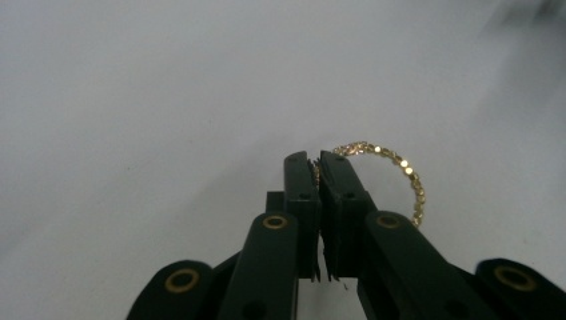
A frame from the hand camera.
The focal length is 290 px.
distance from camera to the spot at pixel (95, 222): 11.8 cm
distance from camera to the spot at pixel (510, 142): 15.0 cm
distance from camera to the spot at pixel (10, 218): 11.7 cm
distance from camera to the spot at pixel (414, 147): 14.4 cm
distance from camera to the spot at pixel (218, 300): 6.0 cm
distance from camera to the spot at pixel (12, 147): 12.9 cm
